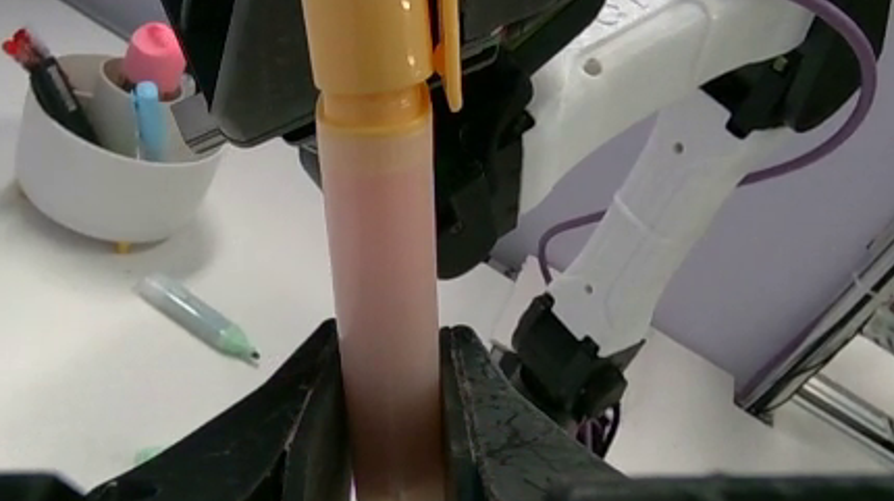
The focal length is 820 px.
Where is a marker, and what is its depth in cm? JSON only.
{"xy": [219, 331], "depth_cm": 60.6}
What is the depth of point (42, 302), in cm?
55.9
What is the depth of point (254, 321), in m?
0.646
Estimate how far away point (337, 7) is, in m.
0.090
